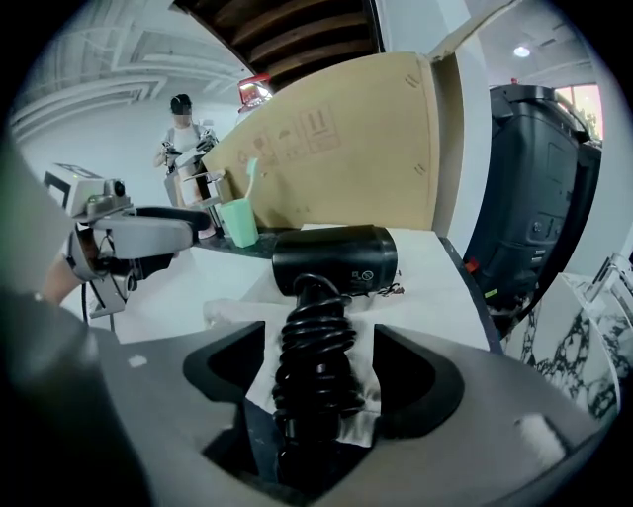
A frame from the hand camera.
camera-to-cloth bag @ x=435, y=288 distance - 5.2in
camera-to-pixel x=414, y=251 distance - 7.7in
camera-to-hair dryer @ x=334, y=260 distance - 5.0in
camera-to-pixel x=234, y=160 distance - 10.9in
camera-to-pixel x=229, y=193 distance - 12.9in
